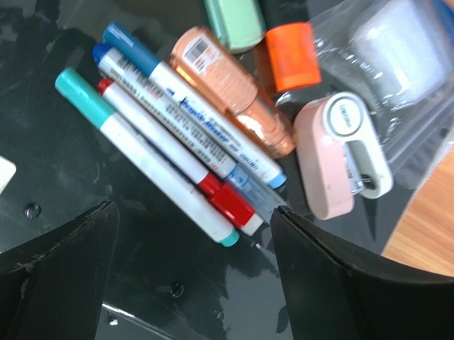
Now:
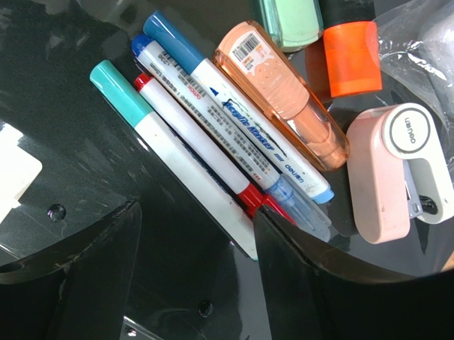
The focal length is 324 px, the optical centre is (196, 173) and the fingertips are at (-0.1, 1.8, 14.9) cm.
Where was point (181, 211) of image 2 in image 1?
[149, 203]
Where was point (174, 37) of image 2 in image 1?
[132, 43]
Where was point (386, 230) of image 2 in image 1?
[333, 206]
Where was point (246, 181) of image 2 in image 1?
[204, 171]
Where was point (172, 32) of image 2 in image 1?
[129, 39]
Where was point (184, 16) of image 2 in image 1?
[143, 21]
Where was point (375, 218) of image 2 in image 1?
[323, 196]
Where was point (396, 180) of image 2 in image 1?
[338, 161]
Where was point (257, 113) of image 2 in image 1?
[211, 109]
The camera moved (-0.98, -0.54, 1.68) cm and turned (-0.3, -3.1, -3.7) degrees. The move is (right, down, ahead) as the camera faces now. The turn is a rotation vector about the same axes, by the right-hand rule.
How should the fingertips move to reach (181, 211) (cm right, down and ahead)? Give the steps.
In image 1: (149, 203)
Lens distortion: small
Without the rotation = (149, 203) rotated by (0.3, 3.1, 3.7) degrees = (165, 199)
Parallax in x = 165 - 181 = -16 px
Pixels from centre = 165 - 196 = -31 px
Depth = (focal length * move right - pixels from centre * move ahead) / parallax = (324 * (-0.98) - (-31) * 1.68) / (-16) = (-317.52 - (-52.08)) / (-16) = -265.44 / (-16) = 16.6 cm
Right of the camera = (x - centre x) * depth / focal length = (181 - 196) * 16.6 / 324 = -0.8 cm
Down from the camera = (y - centre y) * depth / focal length = (211 - 173) * 16.6 / 324 = 1.9 cm
Offset = (right, down, depth) - fingertips = (-0.8, 1.9, 16.6) - (-0.1, 1.8, 14.9) = (-0.7, 0.1, 1.7) cm
Would closing now pinch that exact spot? maybe
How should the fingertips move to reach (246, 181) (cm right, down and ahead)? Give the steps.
In image 1: (204, 171)
Lens distortion: small
Without the rotation = (204, 171) rotated by (0.3, 3.1, 3.7) degrees = (222, 170)
Parallax in x = 222 - 246 = -24 px
Pixels from centre = 222 - 196 = 26 px
Depth = (focal length * move right - pixels from centre * move ahead) / parallax = (324 * (-0.98) - 26 * 1.68) / (-24) = (-317.52 - 43.68) / (-24) = -361.2 / (-24) = 15.0 cm
Right of the camera = (x - centre x) * depth / focal length = (246 - 196) * 15.0 / 324 = 2.3 cm
Down from the camera = (y - centre y) * depth / focal length = (181 - 173) * 15.0 / 324 = 0.4 cm
Offset = (right, down, depth) - fingertips = (2.3, 0.4, 15.0) - (-0.1, 1.8, 14.9) = (2.4, -1.4, 0.1) cm
Would closing now pinch that exact spot? maybe
